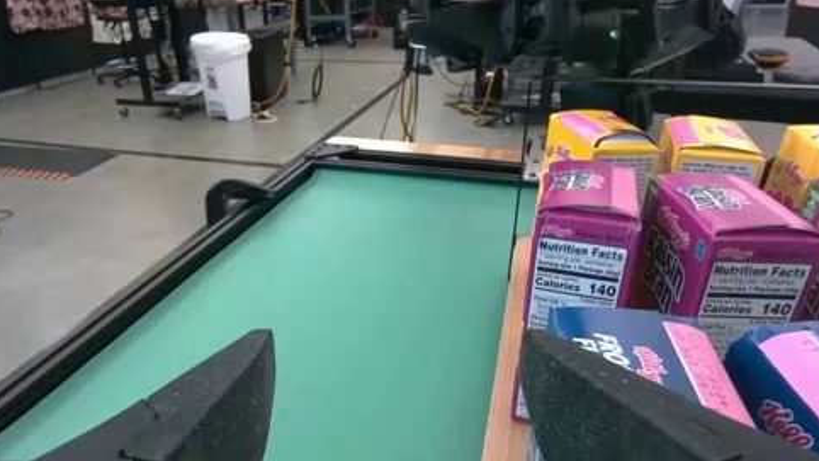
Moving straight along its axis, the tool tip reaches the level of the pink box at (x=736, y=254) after 9.7 cm.
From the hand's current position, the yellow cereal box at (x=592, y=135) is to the right.
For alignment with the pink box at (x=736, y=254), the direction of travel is right.
